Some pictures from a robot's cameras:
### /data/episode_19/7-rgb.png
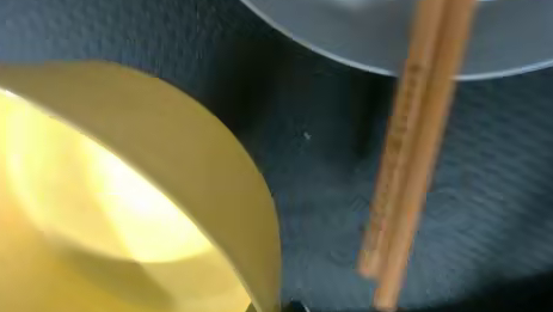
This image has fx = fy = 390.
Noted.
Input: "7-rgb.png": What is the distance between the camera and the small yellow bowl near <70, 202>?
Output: 13.1 centimeters
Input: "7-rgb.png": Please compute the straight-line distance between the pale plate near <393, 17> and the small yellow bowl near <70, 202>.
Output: 12.2 centimeters
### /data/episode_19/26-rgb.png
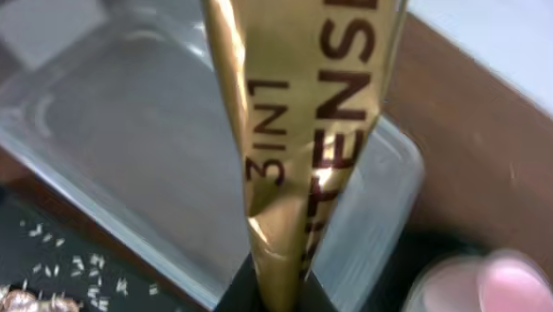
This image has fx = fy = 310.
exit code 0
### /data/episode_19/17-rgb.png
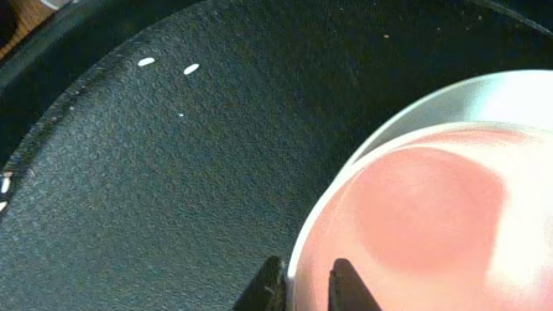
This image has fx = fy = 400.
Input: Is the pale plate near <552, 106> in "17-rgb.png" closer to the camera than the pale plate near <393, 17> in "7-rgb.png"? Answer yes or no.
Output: no
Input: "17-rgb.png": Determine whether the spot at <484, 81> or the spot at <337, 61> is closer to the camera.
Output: the spot at <484, 81>
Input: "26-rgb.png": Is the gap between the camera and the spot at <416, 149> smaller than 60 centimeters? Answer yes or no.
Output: yes
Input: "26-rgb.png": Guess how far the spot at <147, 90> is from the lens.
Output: 31.0 centimeters
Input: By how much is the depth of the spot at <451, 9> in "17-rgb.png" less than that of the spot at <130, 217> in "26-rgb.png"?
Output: 10.4 centimeters
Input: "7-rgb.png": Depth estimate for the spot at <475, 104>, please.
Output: 12.9 centimeters
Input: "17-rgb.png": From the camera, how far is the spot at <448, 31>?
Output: 16.7 centimeters
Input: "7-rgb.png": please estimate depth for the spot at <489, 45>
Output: 11.8 centimeters
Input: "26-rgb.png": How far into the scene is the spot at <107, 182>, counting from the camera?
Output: 27.5 centimeters
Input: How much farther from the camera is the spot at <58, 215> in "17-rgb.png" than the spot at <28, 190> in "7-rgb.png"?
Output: 3.9 centimeters
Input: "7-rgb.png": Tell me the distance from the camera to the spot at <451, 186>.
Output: 14.2 centimeters
